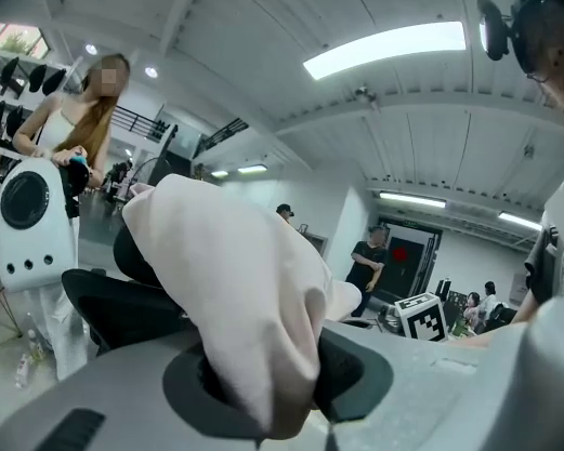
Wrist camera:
Looking at this photo, what's the depth of point (335, 250) in metres?
around 2.93 m

For this photo, is point (411, 274) or point (241, 133) closer to the camera?
point (241, 133)

does point (326, 128) exceed 1.3 m in distance from the camera
yes

Is it the case that point (424, 199) lies farther from the camera than point (262, 151)?
no

is point (288, 193) further away than 2.8 m from cam
yes

Roughly how far is point (326, 128) from point (262, 151) in the actual scene in metres?
around 1.73 m

